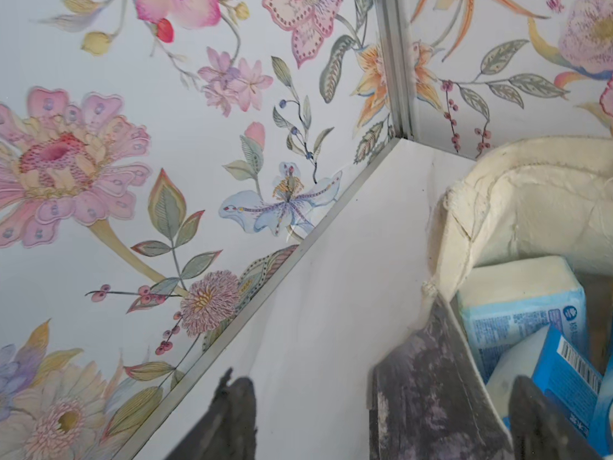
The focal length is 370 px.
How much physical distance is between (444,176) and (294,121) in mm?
273

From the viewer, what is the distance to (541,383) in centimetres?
22.6

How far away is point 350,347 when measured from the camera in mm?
496

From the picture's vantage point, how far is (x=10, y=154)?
14.37 inches

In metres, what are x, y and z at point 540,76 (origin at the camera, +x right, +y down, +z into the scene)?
(0.349, -0.216, 0.480)

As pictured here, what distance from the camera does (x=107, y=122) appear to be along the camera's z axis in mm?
402

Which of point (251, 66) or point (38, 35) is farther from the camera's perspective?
point (251, 66)

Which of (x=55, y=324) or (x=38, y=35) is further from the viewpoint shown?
(x=55, y=324)

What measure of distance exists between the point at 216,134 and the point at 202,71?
7.3cm

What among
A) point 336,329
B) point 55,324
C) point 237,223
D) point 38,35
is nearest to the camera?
point 38,35

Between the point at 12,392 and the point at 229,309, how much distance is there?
0.761 ft

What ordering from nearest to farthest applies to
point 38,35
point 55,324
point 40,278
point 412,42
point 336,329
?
1. point 38,35
2. point 40,278
3. point 55,324
4. point 336,329
5. point 412,42

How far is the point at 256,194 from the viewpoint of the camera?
0.567 metres

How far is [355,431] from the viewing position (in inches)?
17.24

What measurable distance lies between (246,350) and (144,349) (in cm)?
12.1

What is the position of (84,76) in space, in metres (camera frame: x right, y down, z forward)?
(-0.196, -0.133, 0.373)

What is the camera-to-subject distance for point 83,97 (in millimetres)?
380

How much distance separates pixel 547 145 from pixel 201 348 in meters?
0.514

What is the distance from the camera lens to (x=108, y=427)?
529mm

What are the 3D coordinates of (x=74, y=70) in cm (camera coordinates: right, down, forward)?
(-20.0, -13.5, 36.7)

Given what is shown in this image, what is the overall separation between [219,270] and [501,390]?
408 millimetres

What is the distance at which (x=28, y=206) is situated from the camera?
38.9cm
